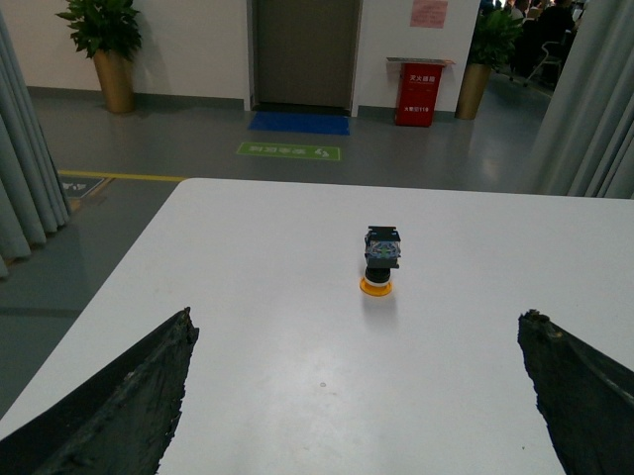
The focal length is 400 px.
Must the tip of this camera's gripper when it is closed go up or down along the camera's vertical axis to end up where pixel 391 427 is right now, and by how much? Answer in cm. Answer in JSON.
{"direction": "down", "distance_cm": 12.1}

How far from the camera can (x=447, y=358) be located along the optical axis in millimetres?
369

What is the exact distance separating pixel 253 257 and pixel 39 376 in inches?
10.01

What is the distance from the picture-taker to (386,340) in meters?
0.387

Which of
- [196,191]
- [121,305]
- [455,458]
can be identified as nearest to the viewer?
[455,458]

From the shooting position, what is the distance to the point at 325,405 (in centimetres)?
31.8

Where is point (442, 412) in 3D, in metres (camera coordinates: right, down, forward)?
(0.101, 0.136, 0.317)

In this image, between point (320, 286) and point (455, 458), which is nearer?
point (455, 458)

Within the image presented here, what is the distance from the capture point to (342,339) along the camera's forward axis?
386mm

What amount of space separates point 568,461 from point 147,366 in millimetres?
91

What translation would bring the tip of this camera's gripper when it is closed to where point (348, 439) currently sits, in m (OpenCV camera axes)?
(0.014, 0.125, 0.191)

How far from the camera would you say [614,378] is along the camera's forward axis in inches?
2.93

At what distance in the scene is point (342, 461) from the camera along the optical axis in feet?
0.913

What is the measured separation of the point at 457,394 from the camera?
0.334 metres

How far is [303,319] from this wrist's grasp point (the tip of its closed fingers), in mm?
315

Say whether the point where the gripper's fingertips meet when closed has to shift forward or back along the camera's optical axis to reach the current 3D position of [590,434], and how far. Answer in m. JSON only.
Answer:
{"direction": "back", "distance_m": 0.024}

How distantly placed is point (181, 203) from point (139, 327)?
295 mm

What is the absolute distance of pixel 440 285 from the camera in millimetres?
474

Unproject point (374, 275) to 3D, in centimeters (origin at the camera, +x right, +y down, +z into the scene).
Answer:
(6.5, 3.6, 44.1)

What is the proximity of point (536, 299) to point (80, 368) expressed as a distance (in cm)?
48.2

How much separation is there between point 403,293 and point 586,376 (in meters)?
0.383

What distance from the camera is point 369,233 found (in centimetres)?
42.7

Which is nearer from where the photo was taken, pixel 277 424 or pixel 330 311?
pixel 277 424

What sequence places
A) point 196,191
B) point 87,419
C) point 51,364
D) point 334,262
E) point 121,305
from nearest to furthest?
point 87,419 → point 51,364 → point 121,305 → point 334,262 → point 196,191

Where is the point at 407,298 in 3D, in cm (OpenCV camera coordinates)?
(10.3, 6.2, 44.8)

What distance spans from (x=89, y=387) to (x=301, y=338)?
32.3 centimetres

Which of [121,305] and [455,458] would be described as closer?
[455,458]
